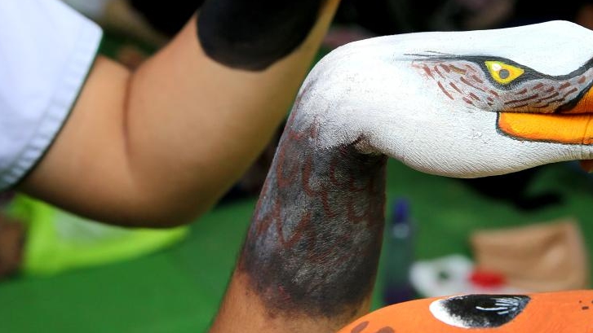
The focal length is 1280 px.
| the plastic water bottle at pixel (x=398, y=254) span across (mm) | 59 |
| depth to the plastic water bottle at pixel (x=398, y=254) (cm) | 242.2 |
